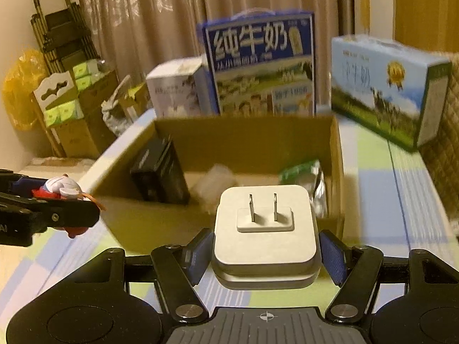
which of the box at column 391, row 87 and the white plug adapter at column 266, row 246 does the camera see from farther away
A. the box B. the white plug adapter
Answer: A. the box
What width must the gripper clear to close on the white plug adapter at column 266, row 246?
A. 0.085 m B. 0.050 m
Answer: B. 0.050 m
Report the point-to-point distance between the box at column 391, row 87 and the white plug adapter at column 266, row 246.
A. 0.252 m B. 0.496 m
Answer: B. 0.496 m
